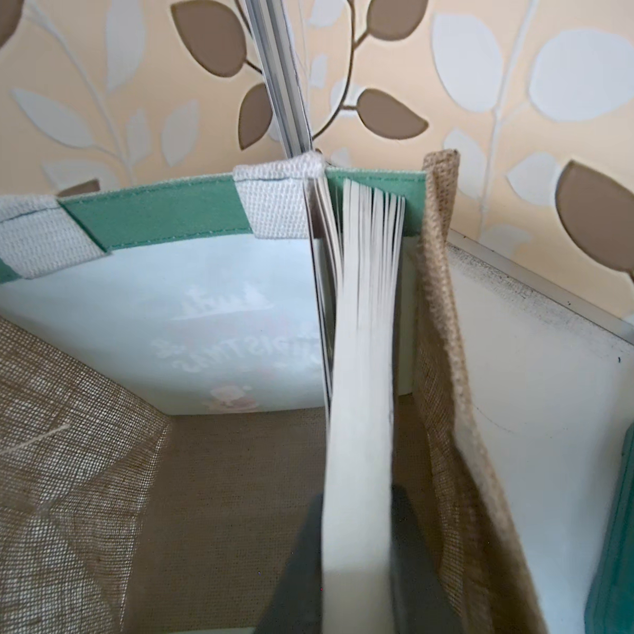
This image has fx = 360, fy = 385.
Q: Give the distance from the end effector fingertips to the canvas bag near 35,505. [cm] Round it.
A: 24 cm
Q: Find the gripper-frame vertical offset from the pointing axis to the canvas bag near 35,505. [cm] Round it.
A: 11 cm down
